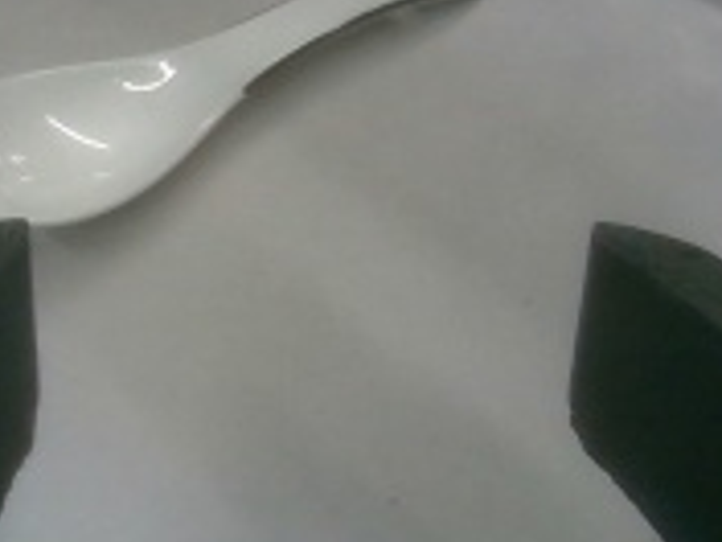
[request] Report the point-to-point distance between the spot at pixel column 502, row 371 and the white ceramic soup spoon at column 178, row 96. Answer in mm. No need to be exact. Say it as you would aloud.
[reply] eighty-eight millimetres
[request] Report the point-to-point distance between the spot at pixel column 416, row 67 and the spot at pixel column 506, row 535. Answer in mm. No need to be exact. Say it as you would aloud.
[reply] one hundred four millimetres
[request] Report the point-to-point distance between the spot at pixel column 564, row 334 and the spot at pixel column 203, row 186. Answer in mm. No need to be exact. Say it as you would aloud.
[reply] eighty millimetres
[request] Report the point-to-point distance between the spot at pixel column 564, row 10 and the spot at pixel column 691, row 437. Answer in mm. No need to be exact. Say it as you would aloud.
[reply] one hundred fifty-two millimetres
